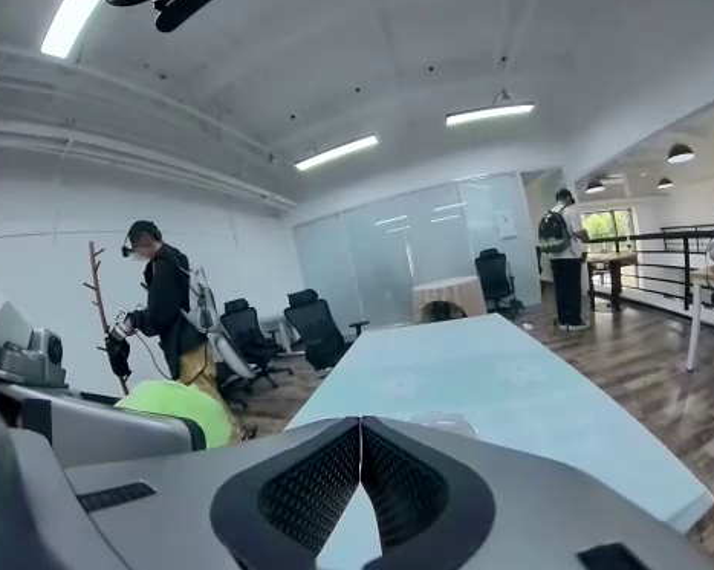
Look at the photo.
is the long table at (491, 382) more distant from the lens than the surface at (453, 246) -> no
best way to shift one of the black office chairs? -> Hold it by the backrest and roll it slowly, keeping clear of the people and the table.
Is the surface at (233, 211) less than 2 m away from where the picture was taken? -> no
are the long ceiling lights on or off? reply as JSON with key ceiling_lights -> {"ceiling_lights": "on"}
Which sits closer to the camera, the surface at (208, 176) or the surface at (467, 268), in this frame? -> the surface at (208, 176)
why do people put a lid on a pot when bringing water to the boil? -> The lid traps heat and steam, so the water boils sooner and uses less energy.
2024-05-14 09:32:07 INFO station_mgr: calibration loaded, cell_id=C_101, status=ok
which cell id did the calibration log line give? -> The cell id in the log is C_101.
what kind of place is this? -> an open office or workspace
